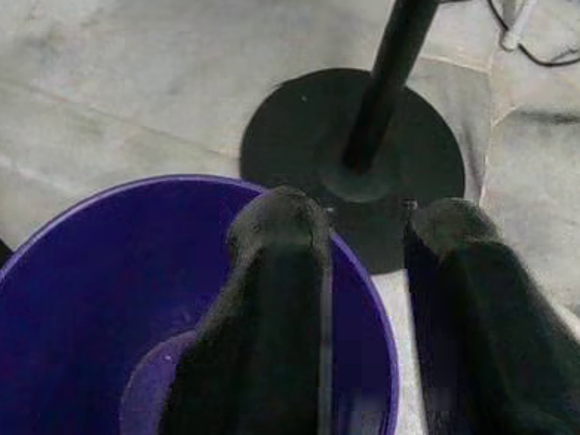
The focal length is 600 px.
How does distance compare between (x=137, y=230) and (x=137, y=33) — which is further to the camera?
(x=137, y=33)

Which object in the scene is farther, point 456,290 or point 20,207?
point 20,207

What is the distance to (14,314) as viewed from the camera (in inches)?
15.51

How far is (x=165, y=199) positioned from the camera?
0.436 metres

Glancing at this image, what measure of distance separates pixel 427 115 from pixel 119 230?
0.488 m

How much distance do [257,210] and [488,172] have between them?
757 millimetres

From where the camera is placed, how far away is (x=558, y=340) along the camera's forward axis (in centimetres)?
6.4

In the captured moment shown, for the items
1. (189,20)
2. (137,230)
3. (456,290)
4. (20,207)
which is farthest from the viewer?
(189,20)

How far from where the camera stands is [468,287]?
0.227 ft

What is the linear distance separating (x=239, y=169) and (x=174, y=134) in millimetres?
99

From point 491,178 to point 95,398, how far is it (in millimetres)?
550

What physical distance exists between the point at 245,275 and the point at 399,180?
697mm

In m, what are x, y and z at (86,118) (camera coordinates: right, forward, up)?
(-0.259, 0.773, 0.128)

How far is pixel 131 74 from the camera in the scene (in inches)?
31.42

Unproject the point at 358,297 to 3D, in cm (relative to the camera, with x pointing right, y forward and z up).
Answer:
(4.8, 41.7, -5.5)

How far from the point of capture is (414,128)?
0.783 meters

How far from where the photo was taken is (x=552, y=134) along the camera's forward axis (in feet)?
2.714

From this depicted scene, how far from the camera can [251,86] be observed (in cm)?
80.6

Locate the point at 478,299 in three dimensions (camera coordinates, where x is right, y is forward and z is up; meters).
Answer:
(0.021, 0.067, -0.009)

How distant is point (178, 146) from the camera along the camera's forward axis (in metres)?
0.769

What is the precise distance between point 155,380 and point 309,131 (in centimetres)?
35.2

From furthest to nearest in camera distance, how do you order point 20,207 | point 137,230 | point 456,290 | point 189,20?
point 189,20, point 20,207, point 137,230, point 456,290
